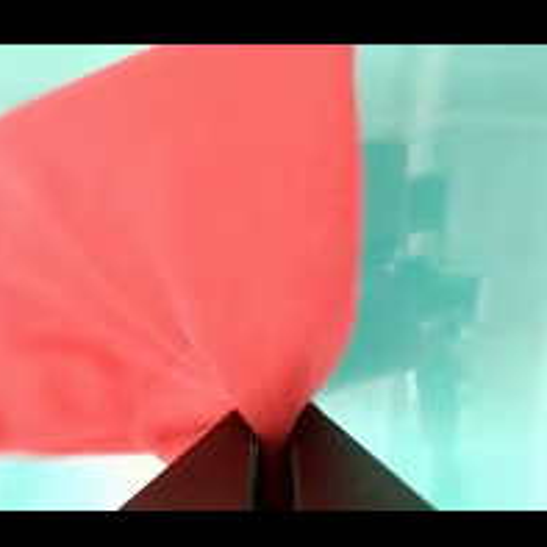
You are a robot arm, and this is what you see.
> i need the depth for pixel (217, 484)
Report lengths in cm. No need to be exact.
That's 11 centimeters.
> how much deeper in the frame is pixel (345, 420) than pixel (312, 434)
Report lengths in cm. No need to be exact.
Approximately 19 centimeters.
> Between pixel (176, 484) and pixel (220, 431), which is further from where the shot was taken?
Pixel (220, 431), I'd say.
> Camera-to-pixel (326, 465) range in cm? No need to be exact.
It's roughly 12 centimeters from the lens.
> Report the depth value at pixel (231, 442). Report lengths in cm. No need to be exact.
I'd estimate 13 centimeters.
